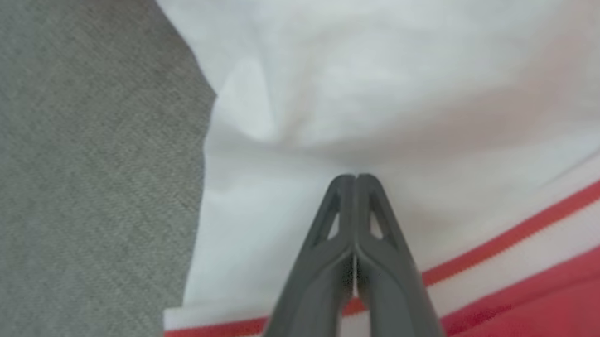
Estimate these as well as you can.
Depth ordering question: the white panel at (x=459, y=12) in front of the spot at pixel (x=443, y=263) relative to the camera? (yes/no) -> yes
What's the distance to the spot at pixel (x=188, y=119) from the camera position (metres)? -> about 0.116 m
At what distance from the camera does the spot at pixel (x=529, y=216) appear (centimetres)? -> about 8.1 cm
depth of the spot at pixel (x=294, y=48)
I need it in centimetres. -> about 7.3 cm
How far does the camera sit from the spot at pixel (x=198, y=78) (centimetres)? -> about 11.7 cm
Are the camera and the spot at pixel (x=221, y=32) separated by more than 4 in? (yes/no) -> no
